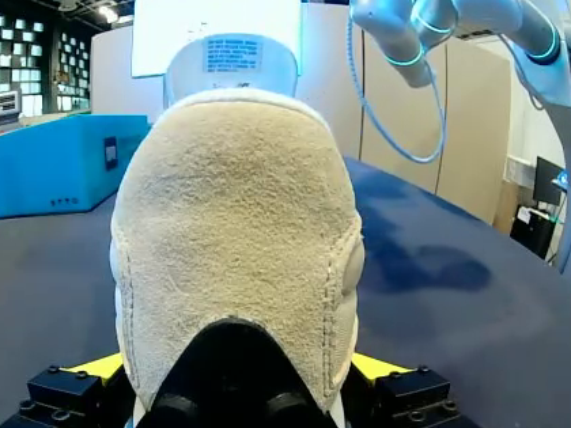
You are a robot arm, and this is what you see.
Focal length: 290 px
Looking at this photo, is the spot at (443, 208) farther from the camera than the spot at (438, 57)? no
Tell me whether the spot at (426, 258) is closer to the camera than the spot at (173, 31). yes
Estimate the true distance between the spot at (426, 258) and the spot at (173, 31). ~1785 millimetres
Depth check: which is nearer the camera, the spot at (411, 147) or the spot at (30, 353)? the spot at (30, 353)
